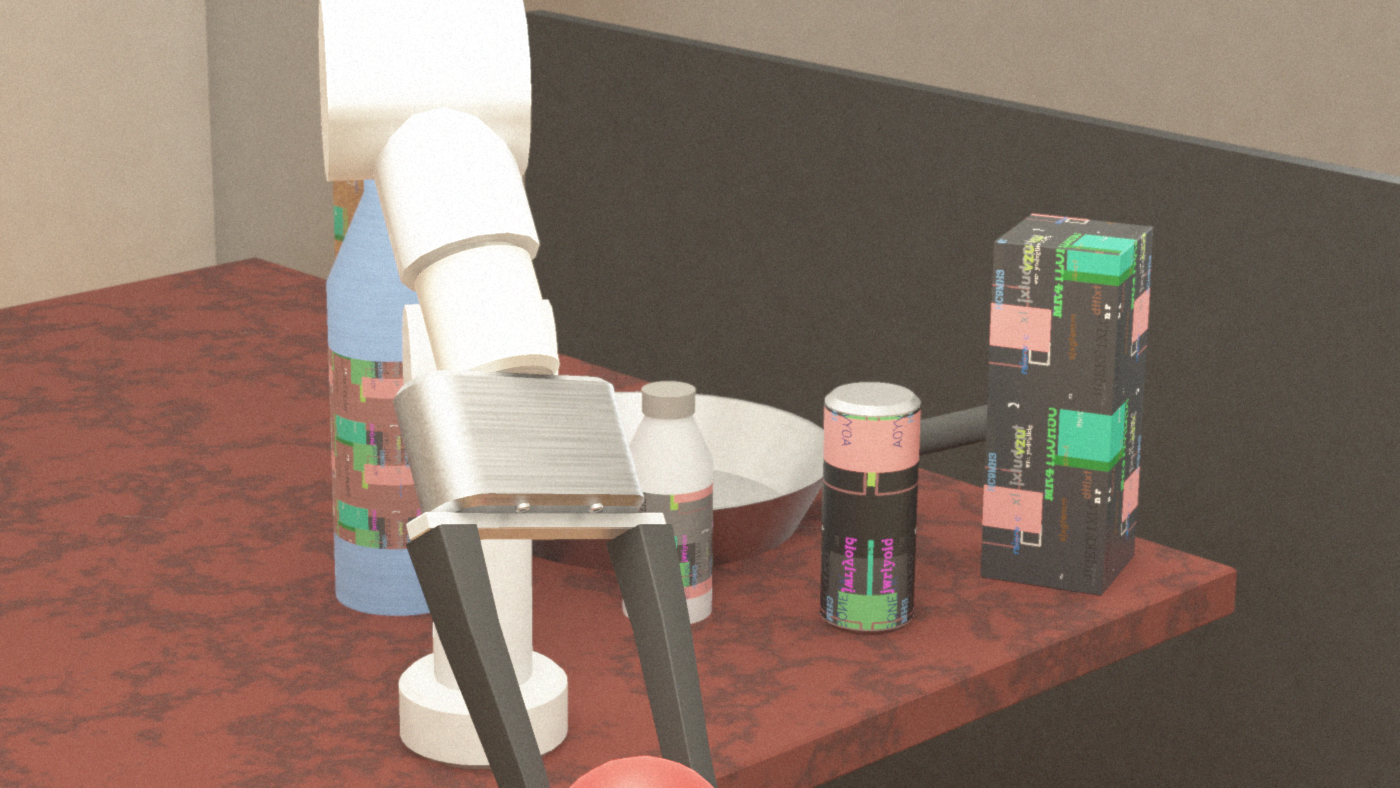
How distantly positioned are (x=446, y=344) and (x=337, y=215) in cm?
414.7

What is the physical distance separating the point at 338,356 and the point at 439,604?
0.68m

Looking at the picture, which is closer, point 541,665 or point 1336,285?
point 541,665

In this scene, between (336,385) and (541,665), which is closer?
(541,665)

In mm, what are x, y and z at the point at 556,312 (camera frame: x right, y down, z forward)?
(-130, -74, 2605)

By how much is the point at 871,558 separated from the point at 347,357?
31.1 cm

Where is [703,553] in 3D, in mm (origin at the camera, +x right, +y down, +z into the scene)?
(2, 90, 1610)

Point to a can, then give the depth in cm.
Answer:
(869, 507), 157.6 cm

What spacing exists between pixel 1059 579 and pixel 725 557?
0.20 metres

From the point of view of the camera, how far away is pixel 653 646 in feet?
3.24

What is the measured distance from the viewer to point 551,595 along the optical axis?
1.66 m

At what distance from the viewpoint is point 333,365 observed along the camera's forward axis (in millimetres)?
1600

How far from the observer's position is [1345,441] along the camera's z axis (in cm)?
200.5

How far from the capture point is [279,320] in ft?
7.25

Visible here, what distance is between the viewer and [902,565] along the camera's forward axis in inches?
62.72

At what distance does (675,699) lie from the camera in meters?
0.98

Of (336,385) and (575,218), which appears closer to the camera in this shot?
(336,385)

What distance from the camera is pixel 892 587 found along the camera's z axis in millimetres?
1593
